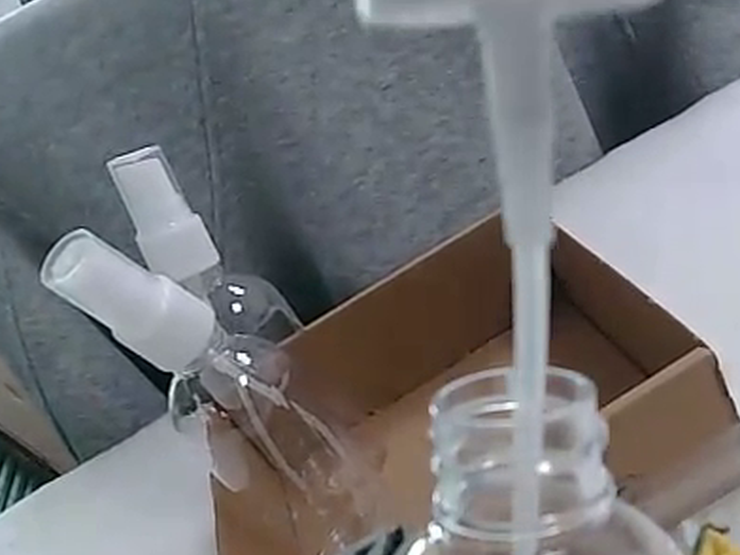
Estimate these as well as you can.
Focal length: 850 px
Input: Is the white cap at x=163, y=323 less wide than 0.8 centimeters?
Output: no
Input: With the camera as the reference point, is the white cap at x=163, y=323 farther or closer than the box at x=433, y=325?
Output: closer
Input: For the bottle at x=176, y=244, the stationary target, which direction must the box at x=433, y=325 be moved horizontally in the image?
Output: left
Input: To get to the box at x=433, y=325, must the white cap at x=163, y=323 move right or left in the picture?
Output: right
